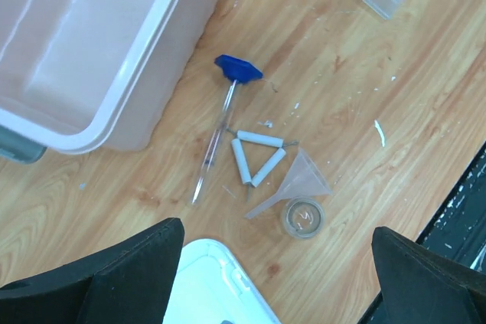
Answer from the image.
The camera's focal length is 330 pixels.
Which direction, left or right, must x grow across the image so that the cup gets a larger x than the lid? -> right
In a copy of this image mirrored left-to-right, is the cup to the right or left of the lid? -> left
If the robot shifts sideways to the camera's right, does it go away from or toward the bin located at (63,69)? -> away from
